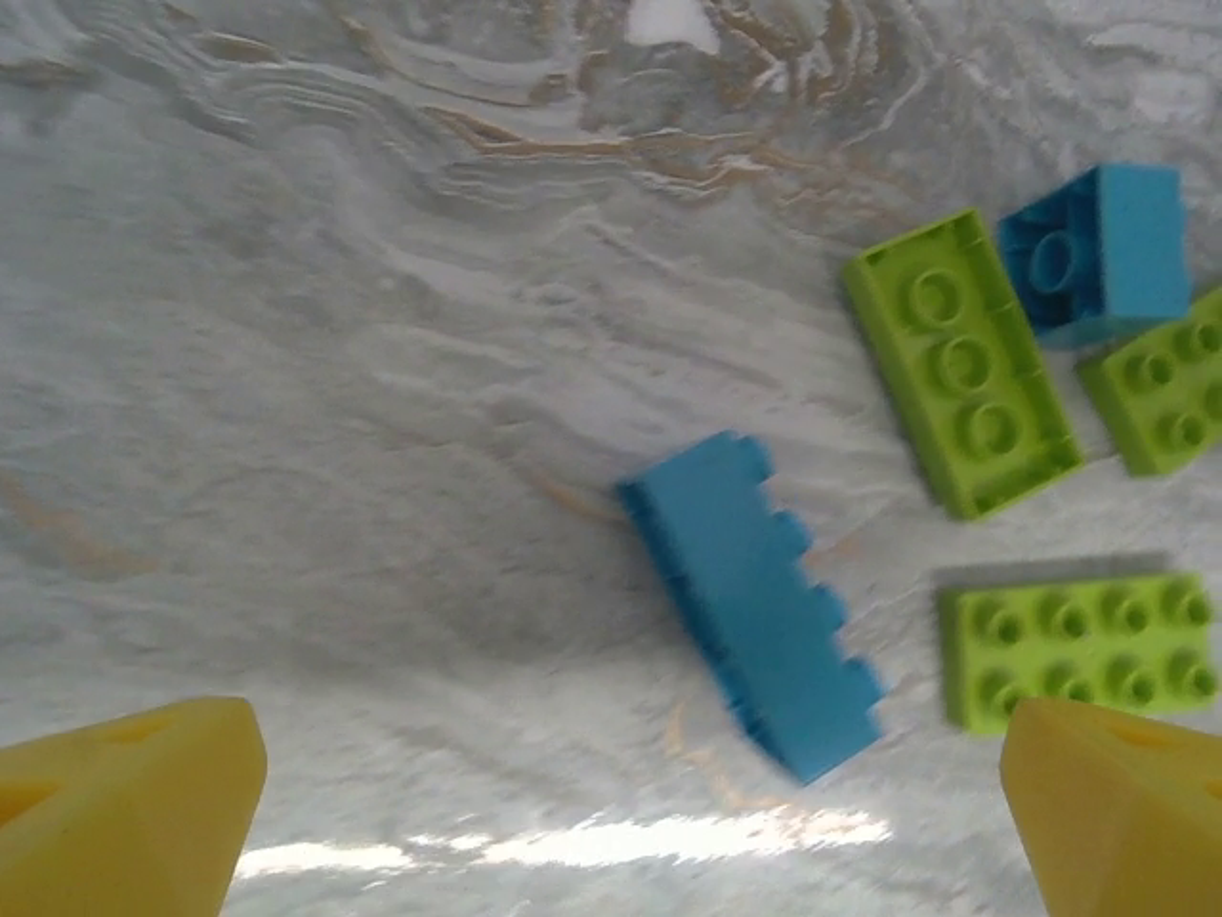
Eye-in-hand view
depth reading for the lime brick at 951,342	0.162 meters.
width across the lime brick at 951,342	0.033 meters.
